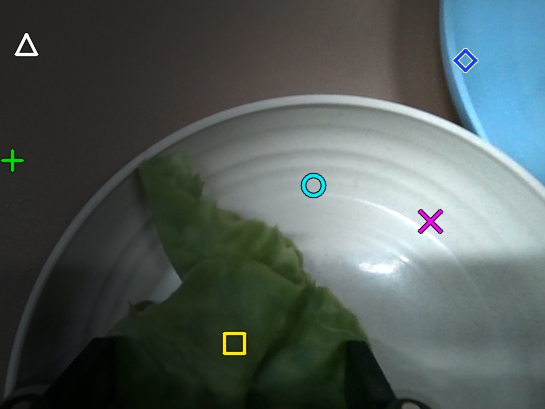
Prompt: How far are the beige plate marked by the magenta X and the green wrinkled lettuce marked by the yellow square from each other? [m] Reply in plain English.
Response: Around 0.088 metres, point to point.

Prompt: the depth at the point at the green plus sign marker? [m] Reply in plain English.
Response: About 0.153 metres from the camera.

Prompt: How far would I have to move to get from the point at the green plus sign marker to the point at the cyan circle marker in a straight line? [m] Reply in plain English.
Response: I get 0.113 metres.

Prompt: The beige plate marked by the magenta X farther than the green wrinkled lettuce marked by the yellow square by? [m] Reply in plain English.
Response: Approximately 0.038 metres.

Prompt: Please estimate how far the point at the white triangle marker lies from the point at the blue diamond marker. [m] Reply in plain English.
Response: Best guess: 0.177 metres.

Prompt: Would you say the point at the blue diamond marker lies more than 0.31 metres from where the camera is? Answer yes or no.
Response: No

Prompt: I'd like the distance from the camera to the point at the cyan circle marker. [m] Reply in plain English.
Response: Close to 0.161 metres.

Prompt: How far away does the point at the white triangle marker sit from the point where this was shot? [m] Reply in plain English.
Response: The point at the white triangle marker sits about 0.159 metres away.

